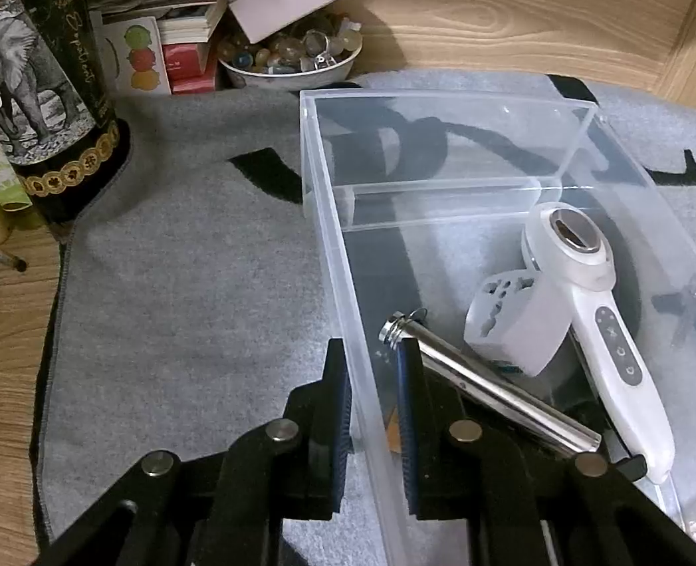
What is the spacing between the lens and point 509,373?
0.541 feet

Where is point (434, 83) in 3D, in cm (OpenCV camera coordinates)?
(6.9, -16.2, 30.0)

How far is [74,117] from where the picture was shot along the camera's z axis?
0.151 m

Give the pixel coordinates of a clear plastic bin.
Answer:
(330,245)

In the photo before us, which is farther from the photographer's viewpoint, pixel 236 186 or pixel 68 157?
pixel 236 186

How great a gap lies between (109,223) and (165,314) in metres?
0.063

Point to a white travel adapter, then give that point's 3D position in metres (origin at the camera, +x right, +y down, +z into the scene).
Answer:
(516,318), at (0.065, 0.015, 0.148)

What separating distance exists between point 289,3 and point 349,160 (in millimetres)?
133

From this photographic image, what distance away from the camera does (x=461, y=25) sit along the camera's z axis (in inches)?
12.48

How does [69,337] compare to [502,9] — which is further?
[502,9]

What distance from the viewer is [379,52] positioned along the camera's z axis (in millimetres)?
331

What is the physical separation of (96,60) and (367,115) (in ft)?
0.466

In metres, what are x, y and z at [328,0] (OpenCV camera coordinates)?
(-0.016, -0.185, 0.223)

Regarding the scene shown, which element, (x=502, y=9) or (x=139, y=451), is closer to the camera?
(x=139, y=451)

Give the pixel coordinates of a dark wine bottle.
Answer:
(24, 39)

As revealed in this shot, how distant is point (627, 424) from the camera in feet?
0.451

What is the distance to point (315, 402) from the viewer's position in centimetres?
9.2

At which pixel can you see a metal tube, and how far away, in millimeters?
(482, 385), 149 millimeters

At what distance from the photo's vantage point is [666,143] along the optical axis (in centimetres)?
30.1

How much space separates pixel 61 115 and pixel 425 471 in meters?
0.199

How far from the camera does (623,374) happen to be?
0.148 m
